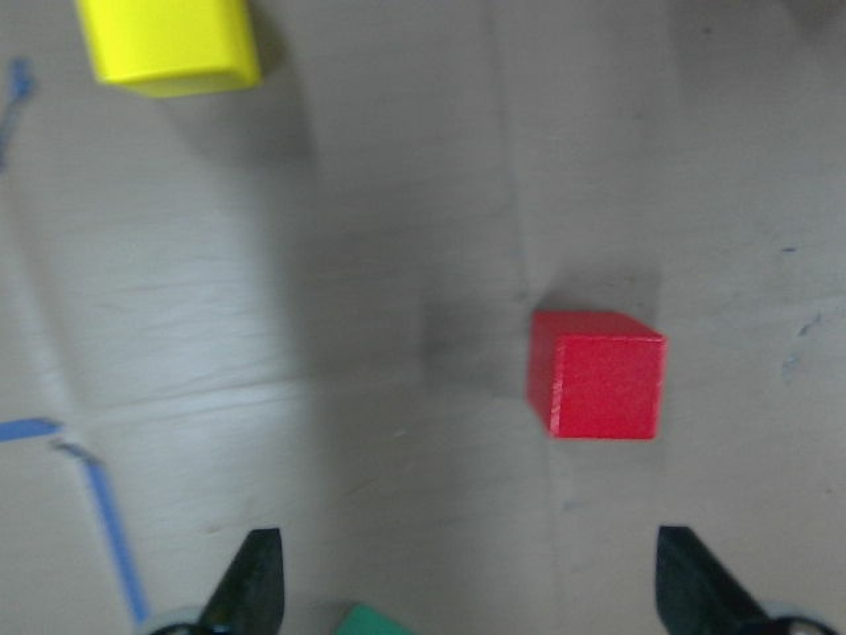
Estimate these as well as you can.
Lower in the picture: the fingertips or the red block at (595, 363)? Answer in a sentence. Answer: The fingertips are lower in the picture.
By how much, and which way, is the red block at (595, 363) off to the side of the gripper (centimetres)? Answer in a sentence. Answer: Relative to the jaws, the side-to-side position of the red block at (595, 363) is 6.3 centimetres to the right.
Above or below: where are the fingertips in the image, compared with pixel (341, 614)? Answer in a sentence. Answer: In the image, the fingertips are above pixel (341, 614).
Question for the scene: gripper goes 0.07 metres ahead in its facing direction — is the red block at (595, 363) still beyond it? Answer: Yes.
